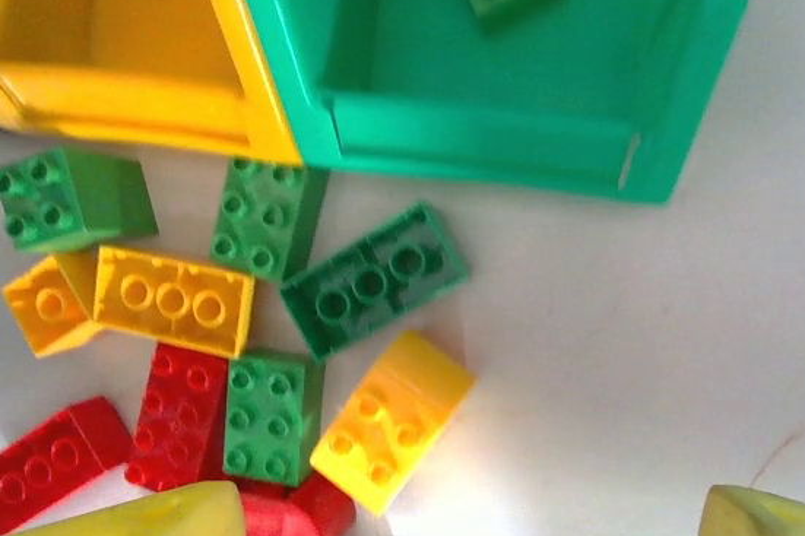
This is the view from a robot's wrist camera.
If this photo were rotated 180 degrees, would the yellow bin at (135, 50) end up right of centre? yes
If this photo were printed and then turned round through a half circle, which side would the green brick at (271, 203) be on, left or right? right
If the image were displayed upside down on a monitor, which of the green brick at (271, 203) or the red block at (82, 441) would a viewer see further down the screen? the green brick
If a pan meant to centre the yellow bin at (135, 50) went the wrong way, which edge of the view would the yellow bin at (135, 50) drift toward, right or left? left
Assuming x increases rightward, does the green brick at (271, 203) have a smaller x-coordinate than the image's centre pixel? yes
